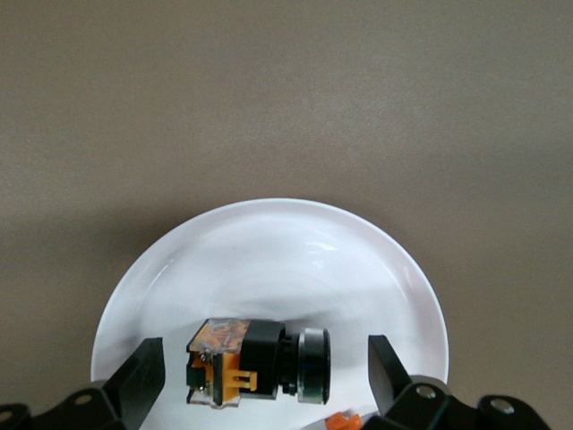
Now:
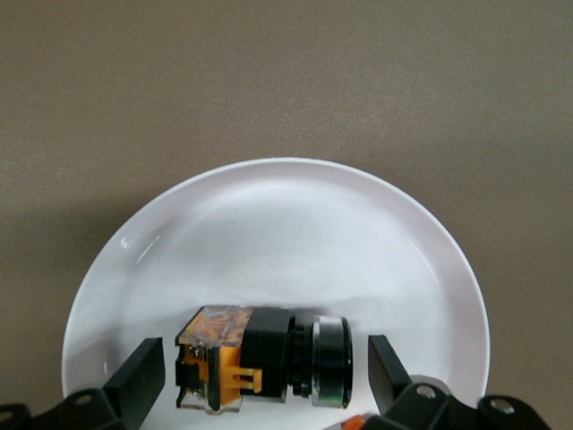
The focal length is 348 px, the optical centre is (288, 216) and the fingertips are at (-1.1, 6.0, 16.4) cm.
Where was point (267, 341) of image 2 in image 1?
[261, 348]
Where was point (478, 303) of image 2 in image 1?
[439, 317]
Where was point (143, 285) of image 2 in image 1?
[158, 301]
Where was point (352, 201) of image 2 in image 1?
[333, 230]
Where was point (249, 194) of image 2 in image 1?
[247, 225]
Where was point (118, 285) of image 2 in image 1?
[138, 301]
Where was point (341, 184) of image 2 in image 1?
[324, 218]
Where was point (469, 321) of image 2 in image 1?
[432, 331]
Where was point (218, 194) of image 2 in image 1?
[222, 225]
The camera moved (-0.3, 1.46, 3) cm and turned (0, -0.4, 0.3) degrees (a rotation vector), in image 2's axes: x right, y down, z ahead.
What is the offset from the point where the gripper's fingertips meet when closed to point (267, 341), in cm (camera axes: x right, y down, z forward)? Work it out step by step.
Match in image 1: (261, 348)
Lens distortion: small
Without the rotation = (261, 348) rotated by (0, 0.4, -0.3) degrees = (264, 348)
Shift in y = 348 - 341 = 7 px, too small to triangulate
Depth: about 13.2 cm
Right of the camera = (x - centre x) * depth / focal length = (267 - 288) * 13.2 / 348 = -0.8 cm
Down from the camera = (y - centre y) * depth / focal length = (341 - 216) * 13.2 / 348 = 4.7 cm
Offset = (right, down, depth) - fingertips = (-0.8, 4.7, 13.2) - (-1.1, 6.0, 16.4) = (0.3, -1.3, -3.2) cm
Between the fingers? maybe
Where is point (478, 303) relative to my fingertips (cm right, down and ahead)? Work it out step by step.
Match in image 1: (439, 317)
Lens distortion: small
Without the rotation = (439, 317) rotated by (0, 0.4, -0.3) degrees = (442, 317)
Shift in x = 442 - 478 = -36 px
Pixels from centre = 442 - 288 = 154 px
Depth = (focal length * move right - pixels from centre * move ahead) / shift = (348 * (-0.3) - 154 * 3) / (-36) = (-104.4 - 462) / (-36) = -566.4 / (-36) = 15.7 cm
Right of the camera = (x - centre x) * depth / focal length = (478 - 288) * 15.7 / 348 = 8.6 cm
Down from the camera = (y - centre y) * depth / focal length = (303 - 216) * 15.7 / 348 = 3.9 cm
Offset = (right, down, depth) - fingertips = (8.6, 3.9, 15.7) - (-1.1, 6.0, 16.4) = (9.7, -2.1, -0.7) cm
Between the fingers? no
